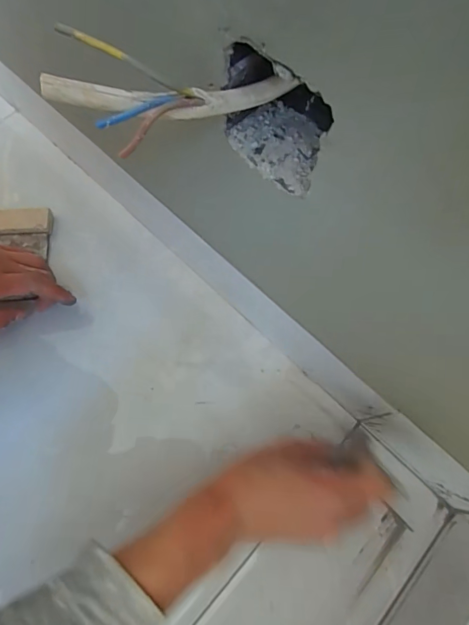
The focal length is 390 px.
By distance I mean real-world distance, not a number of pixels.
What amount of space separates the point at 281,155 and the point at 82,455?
0.341 m

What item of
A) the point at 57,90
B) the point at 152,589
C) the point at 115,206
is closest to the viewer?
the point at 57,90

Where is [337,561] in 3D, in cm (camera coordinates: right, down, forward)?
(9.8, 23.7, 37.5)

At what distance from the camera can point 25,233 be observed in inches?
18.59

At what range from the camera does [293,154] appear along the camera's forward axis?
23.0 cm

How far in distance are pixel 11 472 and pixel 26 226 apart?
0.902 feet

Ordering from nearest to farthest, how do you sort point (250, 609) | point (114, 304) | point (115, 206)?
point (250, 609)
point (114, 304)
point (115, 206)

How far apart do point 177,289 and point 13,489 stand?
0.261 meters

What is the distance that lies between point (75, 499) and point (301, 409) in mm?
241

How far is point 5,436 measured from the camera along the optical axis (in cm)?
40.3

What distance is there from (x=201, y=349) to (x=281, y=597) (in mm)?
250

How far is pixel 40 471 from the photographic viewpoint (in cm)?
39.4

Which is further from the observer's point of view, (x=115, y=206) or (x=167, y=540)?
(x=115, y=206)

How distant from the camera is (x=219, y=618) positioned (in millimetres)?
358

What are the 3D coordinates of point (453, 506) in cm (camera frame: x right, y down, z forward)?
(21.4, 19.0, 38.5)

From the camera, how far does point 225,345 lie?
44.4cm

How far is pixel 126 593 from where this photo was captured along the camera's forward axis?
248mm

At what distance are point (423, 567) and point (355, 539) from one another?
6.5cm

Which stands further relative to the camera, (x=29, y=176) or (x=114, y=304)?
(x=29, y=176)

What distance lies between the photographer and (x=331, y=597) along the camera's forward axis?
0.365 metres

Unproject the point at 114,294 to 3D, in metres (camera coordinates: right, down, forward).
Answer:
(-0.139, -0.021, 0.457)

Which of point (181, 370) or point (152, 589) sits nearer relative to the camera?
point (152, 589)

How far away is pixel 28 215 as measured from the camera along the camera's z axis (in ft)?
1.562
